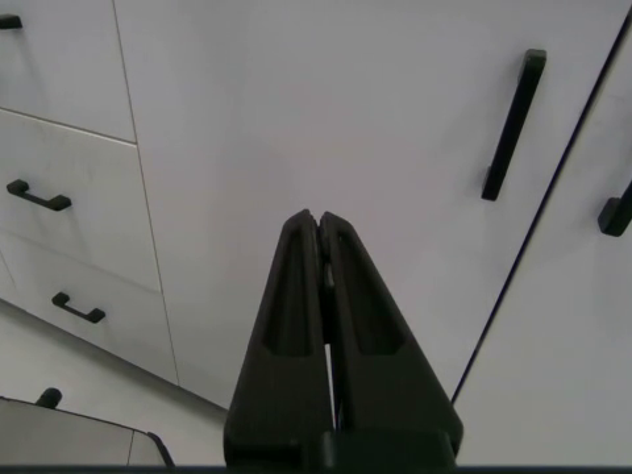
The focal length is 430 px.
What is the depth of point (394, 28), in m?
0.296
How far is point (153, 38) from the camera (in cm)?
37.9
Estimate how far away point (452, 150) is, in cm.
31.6
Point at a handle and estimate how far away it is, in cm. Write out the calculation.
Location: (536, 57)
Edges: (488, 199), (538, 50)
Span in pixels = √((538 − 488)² + (199 − 50)²) = 157 px
Physical span ≈ 9.6 cm
Distance = focal length × physical span / span in pixels = 430 × 9.6 / 157 = 26.3 cm
